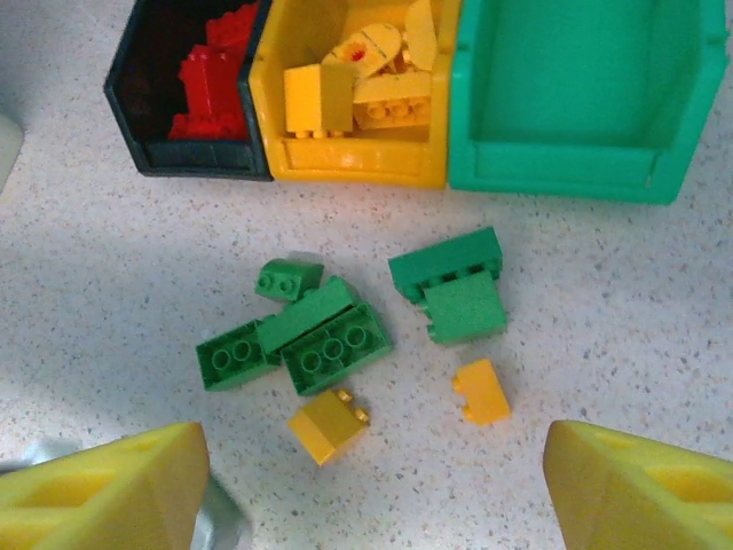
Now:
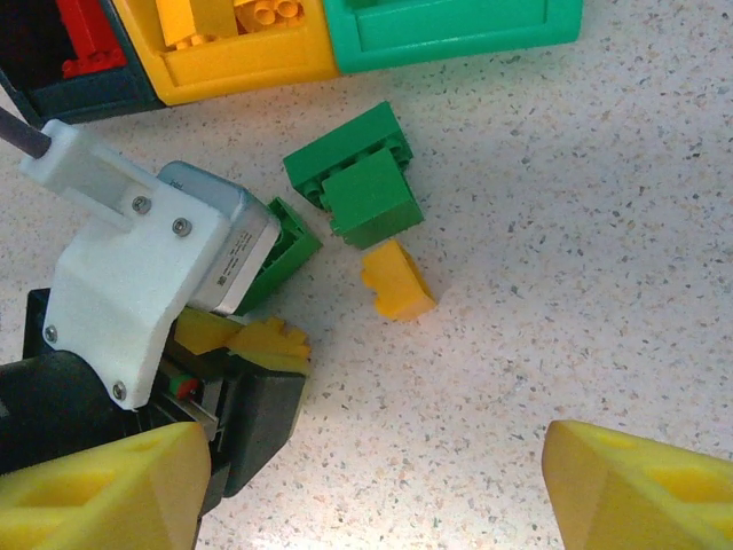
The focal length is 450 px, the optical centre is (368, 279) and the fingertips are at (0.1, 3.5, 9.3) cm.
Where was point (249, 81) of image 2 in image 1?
[360, 177]
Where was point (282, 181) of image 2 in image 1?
[374, 267]
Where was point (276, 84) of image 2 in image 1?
[385, 184]
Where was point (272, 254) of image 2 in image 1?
[367, 344]
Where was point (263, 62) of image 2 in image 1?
[378, 165]
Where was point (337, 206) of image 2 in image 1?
[437, 315]
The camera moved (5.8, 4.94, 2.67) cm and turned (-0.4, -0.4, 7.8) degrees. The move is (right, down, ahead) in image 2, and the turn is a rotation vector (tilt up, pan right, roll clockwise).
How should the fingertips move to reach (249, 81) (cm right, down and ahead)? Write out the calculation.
Match in image 1: (360, 177)
Lens distortion: small
Corrected for the turn = (360, 177) rotated by (0.4, 0.4, -7.8) degrees = (349, 176)
Parallax in x = 349 - 249 = 100 px
Pixels from centre = 349 - 368 = -19 px
Depth = (focal length · move right - pixels from centre · move ahead) / parallax = (450 · 5.8 - (-19) · 2.67) / 100 = (2610 - (-50.73)) / 100 = 2660.73 / 100 = 26.6 cm
Right of the camera = (x - centre x) · depth / focal length = (249 - 368) · 26.6 / 450 = -7.0 cm
Down from the camera = (y - centre y) · depth / focal length = (81 - 279) · 26.6 / 450 = -11.7 cm
Offset = (right, down, depth) - fingertips = (-7.0, -11.7, 26.6) - (0.1, 3.5, 9.3) = (-7.1, -15.2, 17.3) cm
Between the fingers? no
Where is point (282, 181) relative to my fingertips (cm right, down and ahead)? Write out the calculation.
Match in image 1: (374, 267)
Lens distortion: small
Corrected for the turn = (374, 267) rotated by (0.4, 0.4, -7.8) degrees = (375, 263)
Parallax in x = 375 - 282 = 93 px
Pixels from centre = 375 - 368 = 7 px
Depth = (focal length · move right - pixels from centre · move ahead) / parallax = (450 · 5.8 - 7 · 2.67) / 93 = (2610 - 18.69) / 93 = 2591.31 / 93 = 27.9 cm
Right of the camera = (x - centre x) · depth / focal length = (282 - 368) · 27.9 / 450 = -5.3 cm
Down from the camera = (y - centre y) · depth / focal length = (181 - 279) · 27.9 / 450 = -6.1 cm
Offset = (right, down, depth) - fingertips = (-5.3, -6.1, 27.9) - (0.1, 3.5, 9.3) = (-5.4, -9.6, 18.6) cm
Between the fingers? no
